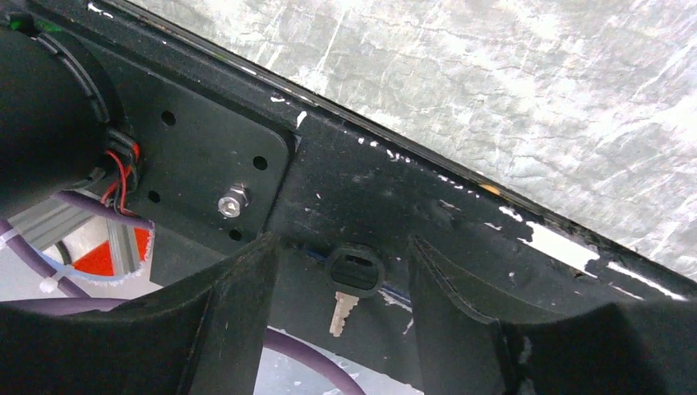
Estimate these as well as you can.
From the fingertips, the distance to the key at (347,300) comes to 40 mm.
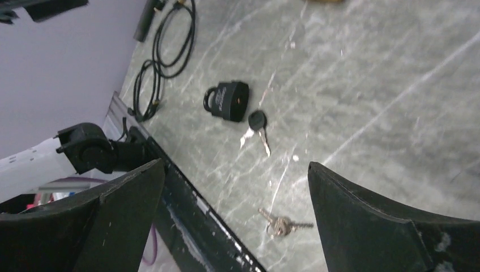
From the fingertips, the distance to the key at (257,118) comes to 184 mm.
